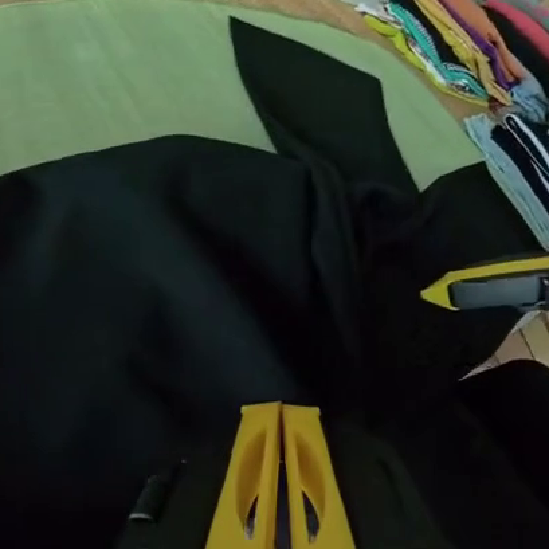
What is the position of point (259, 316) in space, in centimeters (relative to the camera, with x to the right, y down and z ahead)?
(-1.0, 2.7, 24.7)

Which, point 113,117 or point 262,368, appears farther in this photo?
point 113,117

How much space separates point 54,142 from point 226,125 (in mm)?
173

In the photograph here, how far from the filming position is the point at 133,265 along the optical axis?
23.5 cm

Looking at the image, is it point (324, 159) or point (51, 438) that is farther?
point (324, 159)

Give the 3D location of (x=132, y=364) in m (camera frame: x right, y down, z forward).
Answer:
(-0.083, 0.048, 0.207)

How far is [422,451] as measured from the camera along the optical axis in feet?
0.85

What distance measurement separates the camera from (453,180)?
58.5cm

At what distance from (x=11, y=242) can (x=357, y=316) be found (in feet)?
0.85

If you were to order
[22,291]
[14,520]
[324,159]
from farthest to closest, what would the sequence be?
[324,159] → [22,291] → [14,520]

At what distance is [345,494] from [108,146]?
13.39 inches

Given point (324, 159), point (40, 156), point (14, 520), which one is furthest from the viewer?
point (324, 159)

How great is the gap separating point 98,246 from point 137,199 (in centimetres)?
4.2

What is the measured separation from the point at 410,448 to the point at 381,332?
0.10 metres

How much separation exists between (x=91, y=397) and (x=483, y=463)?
295 mm

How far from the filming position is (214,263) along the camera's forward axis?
9.96 inches

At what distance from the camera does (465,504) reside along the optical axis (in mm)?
227

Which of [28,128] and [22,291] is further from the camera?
[28,128]

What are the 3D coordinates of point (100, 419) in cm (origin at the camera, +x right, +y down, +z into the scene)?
(-9.8, 7.3, 18.4)

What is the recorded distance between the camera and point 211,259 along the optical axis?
254mm

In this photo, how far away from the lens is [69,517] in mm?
152

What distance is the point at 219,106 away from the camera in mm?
422

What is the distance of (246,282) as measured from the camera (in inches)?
10.14
